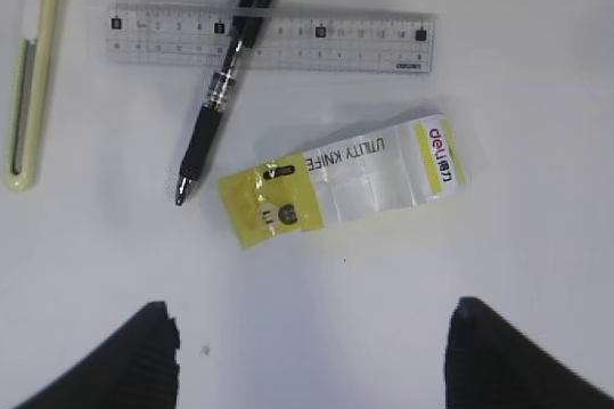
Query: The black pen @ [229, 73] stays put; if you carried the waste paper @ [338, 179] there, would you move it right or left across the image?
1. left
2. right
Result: 1
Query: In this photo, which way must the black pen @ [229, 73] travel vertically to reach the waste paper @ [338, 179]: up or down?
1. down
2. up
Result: 1
